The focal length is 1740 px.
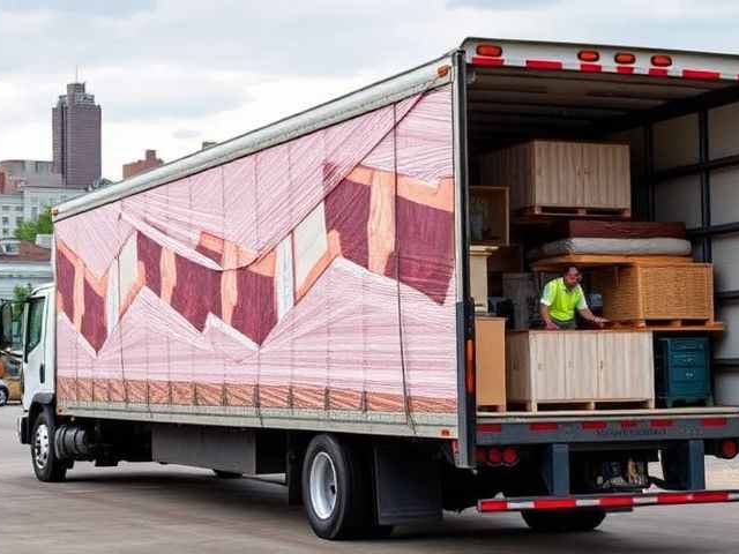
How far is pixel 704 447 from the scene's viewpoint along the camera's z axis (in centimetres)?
1312

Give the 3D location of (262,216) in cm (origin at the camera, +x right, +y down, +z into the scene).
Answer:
(-92, -52, 1503)

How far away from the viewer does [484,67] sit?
1209cm

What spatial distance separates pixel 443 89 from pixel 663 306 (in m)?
2.74

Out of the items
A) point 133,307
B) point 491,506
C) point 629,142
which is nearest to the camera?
point 491,506

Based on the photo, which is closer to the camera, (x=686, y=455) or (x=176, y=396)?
(x=686, y=455)

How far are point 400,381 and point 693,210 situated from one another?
309 centimetres

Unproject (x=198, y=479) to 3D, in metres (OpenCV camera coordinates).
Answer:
(-2.15, 2.54, 21.76)

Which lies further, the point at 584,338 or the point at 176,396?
the point at 176,396

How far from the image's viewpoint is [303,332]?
46.9 feet

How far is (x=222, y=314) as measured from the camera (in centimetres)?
1588

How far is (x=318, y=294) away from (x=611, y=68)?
3.14 metres

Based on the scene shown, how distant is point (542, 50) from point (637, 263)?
2187 millimetres

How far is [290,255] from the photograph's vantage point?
572 inches

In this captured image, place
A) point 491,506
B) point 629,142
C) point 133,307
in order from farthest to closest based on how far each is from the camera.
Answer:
point 133,307 → point 629,142 → point 491,506

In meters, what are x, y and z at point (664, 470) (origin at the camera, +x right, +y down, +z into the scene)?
(2.23, 1.46, 13.11)

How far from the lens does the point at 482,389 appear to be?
12.4 meters

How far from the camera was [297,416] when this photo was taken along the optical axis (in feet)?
47.1

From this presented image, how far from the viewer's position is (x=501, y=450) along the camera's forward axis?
1217cm

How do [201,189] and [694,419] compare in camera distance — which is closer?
[694,419]

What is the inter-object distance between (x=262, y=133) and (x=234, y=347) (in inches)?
77.9

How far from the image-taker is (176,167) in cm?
1707

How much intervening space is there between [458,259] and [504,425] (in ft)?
3.99
